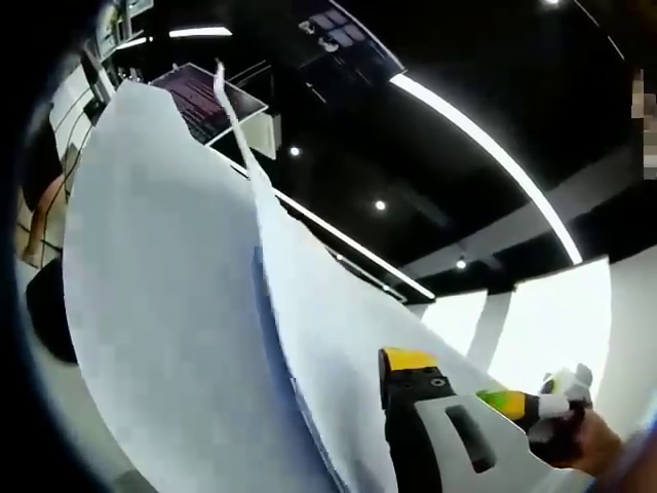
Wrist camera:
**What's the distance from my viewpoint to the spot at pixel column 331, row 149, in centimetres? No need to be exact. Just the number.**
289

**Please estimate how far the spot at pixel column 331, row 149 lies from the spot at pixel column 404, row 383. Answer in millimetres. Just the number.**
3181

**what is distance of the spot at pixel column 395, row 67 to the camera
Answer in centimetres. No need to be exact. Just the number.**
51

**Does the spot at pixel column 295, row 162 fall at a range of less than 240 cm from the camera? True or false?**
False.

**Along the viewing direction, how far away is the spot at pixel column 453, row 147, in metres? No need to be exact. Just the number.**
1.92

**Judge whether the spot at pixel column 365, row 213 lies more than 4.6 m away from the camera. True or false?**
False.

